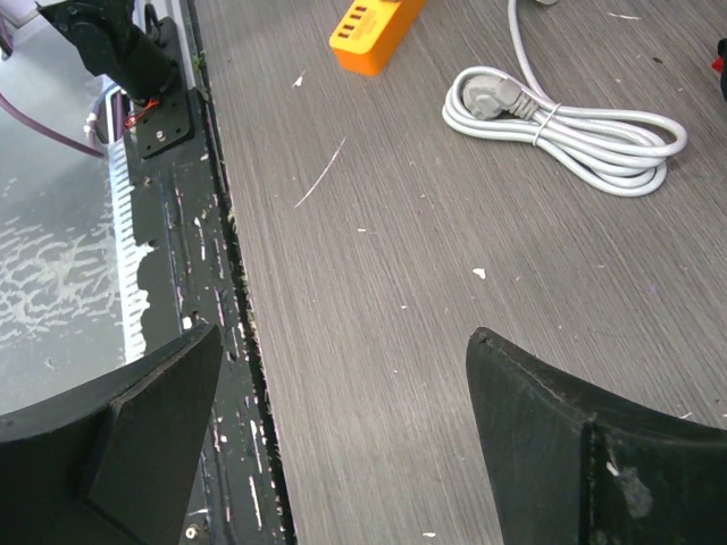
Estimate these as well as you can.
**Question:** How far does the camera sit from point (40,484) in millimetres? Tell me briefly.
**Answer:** Relative to the camera, point (40,484) sits at a depth of 62 mm.

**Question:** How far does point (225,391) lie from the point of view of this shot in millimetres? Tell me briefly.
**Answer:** Along the camera's viewing axis, point (225,391) is 409 mm out.

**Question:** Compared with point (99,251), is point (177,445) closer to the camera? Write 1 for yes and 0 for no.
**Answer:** 1

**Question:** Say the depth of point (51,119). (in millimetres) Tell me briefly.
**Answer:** The z-distance from the camera to point (51,119) is 630 mm.

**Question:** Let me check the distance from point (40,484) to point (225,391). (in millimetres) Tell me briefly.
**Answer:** Going straight from point (40,484) to point (225,391) covers 362 mm.

